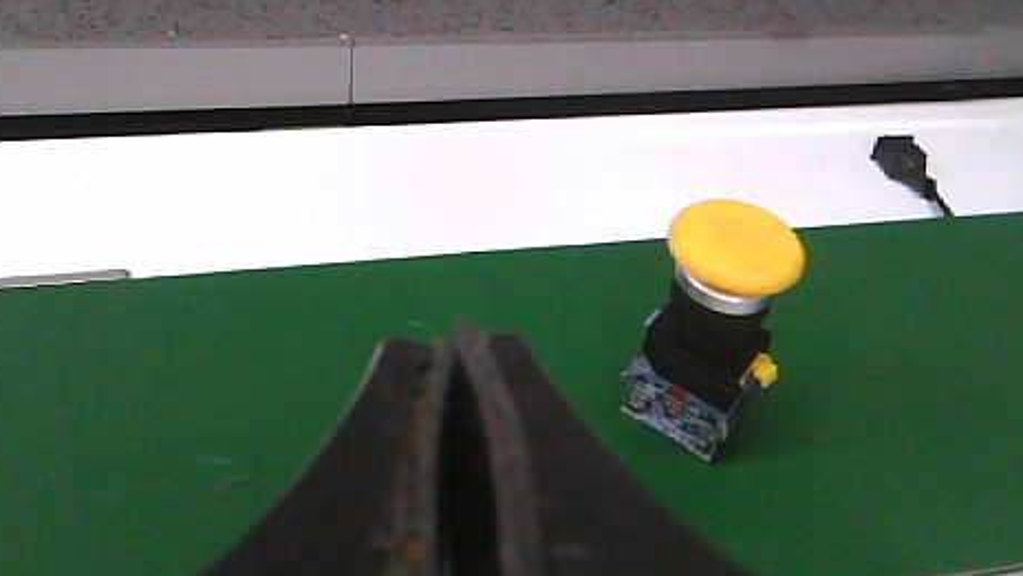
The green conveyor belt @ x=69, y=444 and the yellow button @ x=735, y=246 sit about 8 inches from each other.
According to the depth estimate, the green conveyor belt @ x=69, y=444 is 13 inches from the camera.
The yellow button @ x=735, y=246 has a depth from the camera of 12 inches.
